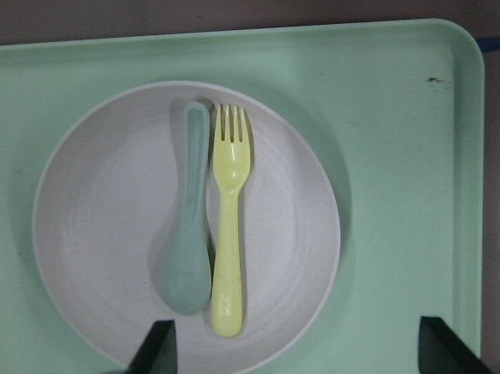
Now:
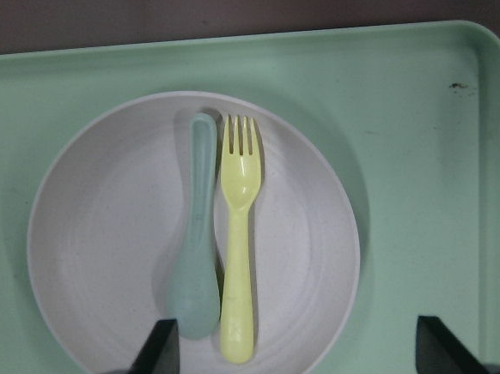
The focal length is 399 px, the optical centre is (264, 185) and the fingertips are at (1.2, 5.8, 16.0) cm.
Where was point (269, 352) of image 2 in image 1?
[256, 326]
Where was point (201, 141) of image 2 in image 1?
[195, 128]
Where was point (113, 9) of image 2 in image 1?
[114, 4]
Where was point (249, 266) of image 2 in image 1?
[239, 246]
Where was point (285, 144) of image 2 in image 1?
[273, 132]
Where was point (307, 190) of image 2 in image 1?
[293, 176]
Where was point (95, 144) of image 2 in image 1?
[96, 130]
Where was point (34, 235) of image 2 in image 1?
[39, 214]
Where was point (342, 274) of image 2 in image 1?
[324, 254]
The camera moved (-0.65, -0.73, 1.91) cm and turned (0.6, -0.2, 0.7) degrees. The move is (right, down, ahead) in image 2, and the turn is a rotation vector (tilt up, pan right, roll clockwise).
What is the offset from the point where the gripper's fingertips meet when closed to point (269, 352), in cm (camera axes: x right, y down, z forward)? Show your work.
Same point in image 1: (256, 326)
Lens distortion: small
Without the rotation = (256, 326) rotated by (-0.6, 0.2, -0.7) degrees = (259, 331)
Parallax in y = 331 − 352 = -21 px
Pixels from centre = 331 − 185 = 146 px
Depth = (focal length × move down − pixels from centre × move ahead) ÷ parallax = (399 × (-0.73) − 146 × 1.91) ÷ (-21) = (-291.27 − 278.86) ÷ (-21) = -570.13 ÷ (-21) = 27.1 cm
Right of the camera = (x − centre x) × depth ÷ focal length = (269 − 264) × 27.1 ÷ 399 = 0.3 cm
Down from the camera = (y − centre y) × depth ÷ focal length = (352 − 185) × 27.1 ÷ 399 = 11.3 cm
Offset = (right, down, depth) − fingertips = (0.3, 11.3, 27.1) − (1.2, 5.8, 16.0) = (-0.9, 5.5, 11.1) cm
Would the fingertips close on that exact spot? no
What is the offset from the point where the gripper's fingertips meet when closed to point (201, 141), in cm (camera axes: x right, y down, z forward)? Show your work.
Same point in image 1: (195, 128)
Lens distortion: small
Without the rotation = (195, 128) rotated by (-0.6, 0.2, -0.7) degrees = (196, 133)
Parallax in y = 133 − 141 = -8 px, too small to triangulate
Depth ≈ 24.4 cm
Right of the camera = (x − centre x) × depth ÷ focal length = (201 − 264) × 24.4 ÷ 399 = -3.9 cm
Down from the camera = (y − centre y) × depth ÷ focal length = (141 − 185) × 24.4 ÷ 399 = -2.7 cm
Offset = (right, down, depth) − fingertips = (-3.9, -2.7, 24.4) − (1.2, 5.8, 16.0) = (-5.1, -8.5, 8.4) cm
Would the fingertips close on that exact spot? no
